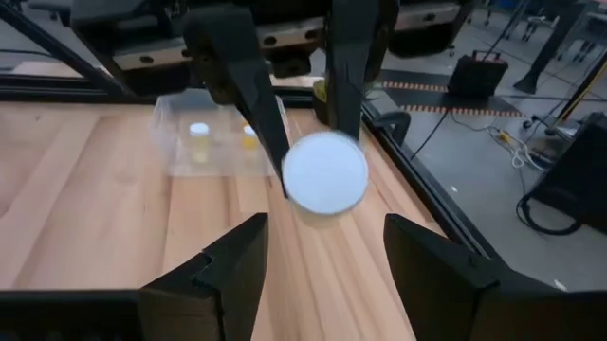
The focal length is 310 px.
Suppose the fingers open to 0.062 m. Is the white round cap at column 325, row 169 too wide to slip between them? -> no
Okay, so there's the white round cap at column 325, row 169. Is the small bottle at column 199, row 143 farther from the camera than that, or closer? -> farther
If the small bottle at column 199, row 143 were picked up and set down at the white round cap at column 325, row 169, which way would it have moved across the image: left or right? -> right
